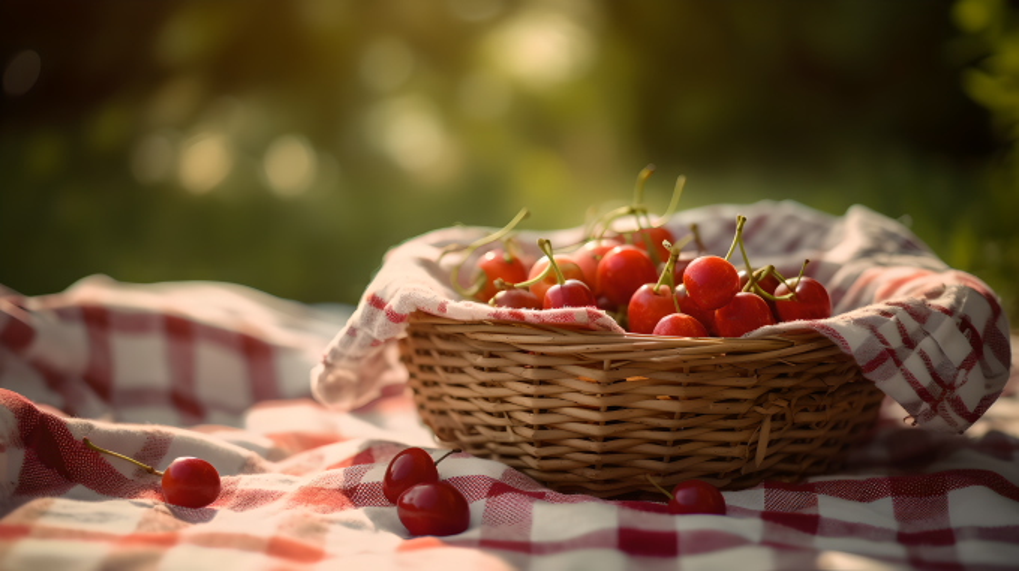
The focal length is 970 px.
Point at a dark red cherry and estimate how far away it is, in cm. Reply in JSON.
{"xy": [433, 510], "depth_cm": 30.9}
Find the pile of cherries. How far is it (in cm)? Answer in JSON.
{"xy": [645, 279], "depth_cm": 37.6}
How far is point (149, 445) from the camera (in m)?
0.36
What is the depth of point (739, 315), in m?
0.34
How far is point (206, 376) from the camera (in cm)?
47.6
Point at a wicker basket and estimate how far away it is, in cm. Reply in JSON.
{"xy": [639, 403], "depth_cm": 31.9}
